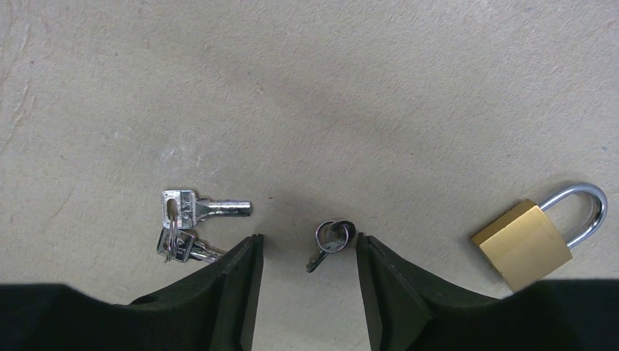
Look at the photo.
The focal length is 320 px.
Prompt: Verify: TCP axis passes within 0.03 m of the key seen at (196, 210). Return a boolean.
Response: false

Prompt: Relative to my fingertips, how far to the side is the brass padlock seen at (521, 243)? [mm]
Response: Probably 94 mm to the right.

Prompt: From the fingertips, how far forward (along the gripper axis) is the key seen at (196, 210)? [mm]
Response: About 8 mm, forward only.

